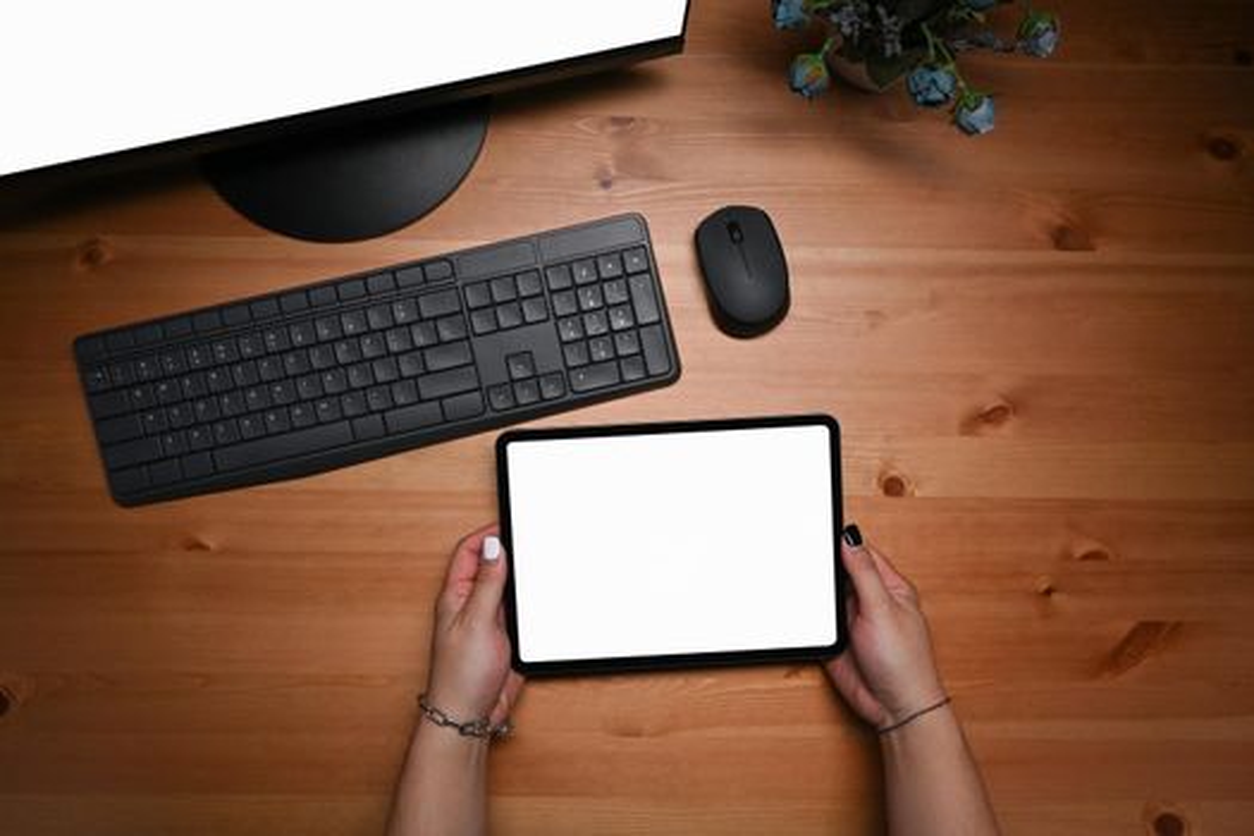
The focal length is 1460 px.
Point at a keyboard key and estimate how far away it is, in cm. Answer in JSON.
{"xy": [285, 445], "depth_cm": 107.8}
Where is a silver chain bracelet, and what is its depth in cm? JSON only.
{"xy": [464, 727], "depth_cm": 104.8}
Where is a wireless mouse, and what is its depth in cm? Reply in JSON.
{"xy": [744, 271], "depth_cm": 110.4}
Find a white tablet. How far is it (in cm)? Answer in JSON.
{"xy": [672, 543], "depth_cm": 107.1}
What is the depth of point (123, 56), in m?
0.92
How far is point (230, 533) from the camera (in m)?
1.09
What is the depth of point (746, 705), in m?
1.08
